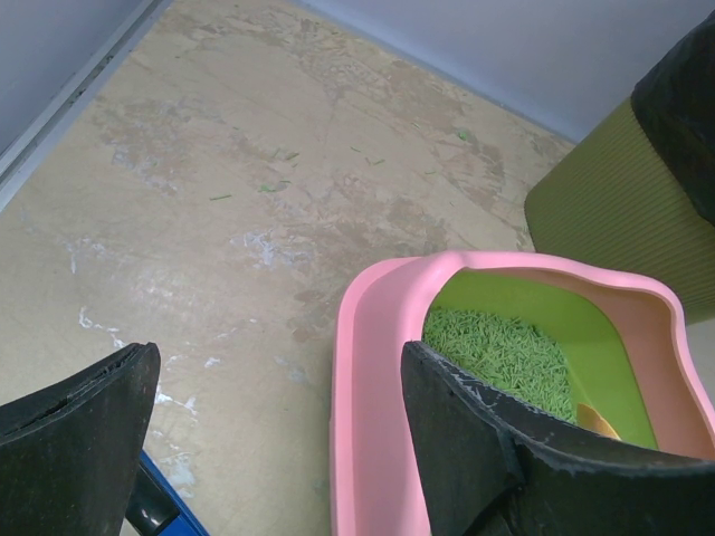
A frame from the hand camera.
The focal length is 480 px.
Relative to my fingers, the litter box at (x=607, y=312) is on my right.
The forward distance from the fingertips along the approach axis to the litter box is 16 centimeters.
